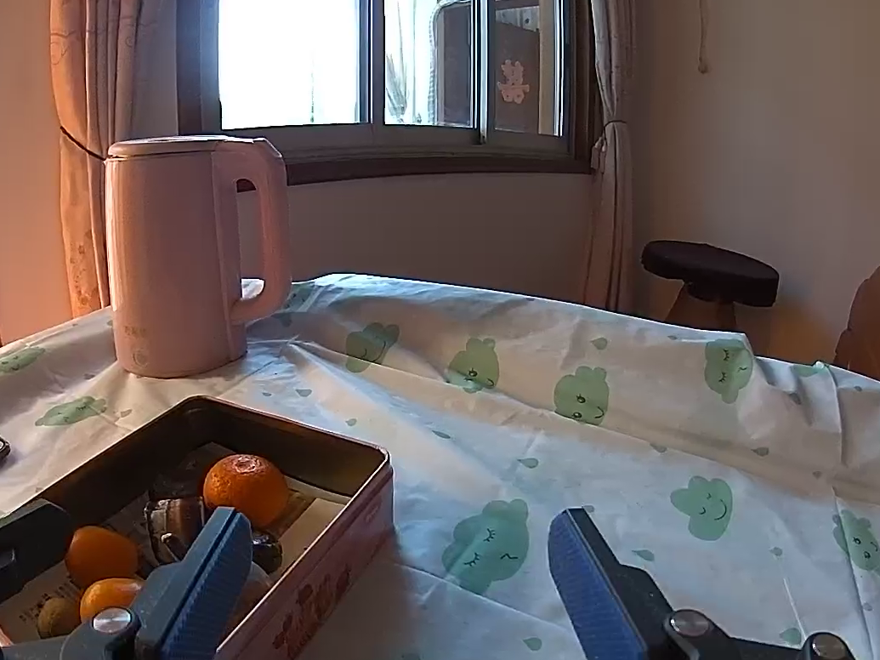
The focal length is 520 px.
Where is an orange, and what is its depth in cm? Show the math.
Pixel: (246, 484)
Endpoints: (209, 470), (286, 505)
Apparent size = sqrt((286 - 209)**2 + (505 - 470)**2) = 85 px
Physical size ~ 4.6 cm
Distance = focal length * physical size / apparent size = 520 * 4.6 / 85 = 28.1 cm
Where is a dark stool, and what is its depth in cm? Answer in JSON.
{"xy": [719, 277], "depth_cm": 163.4}
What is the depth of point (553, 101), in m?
1.995
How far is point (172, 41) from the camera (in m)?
0.897
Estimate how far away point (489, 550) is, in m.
0.263
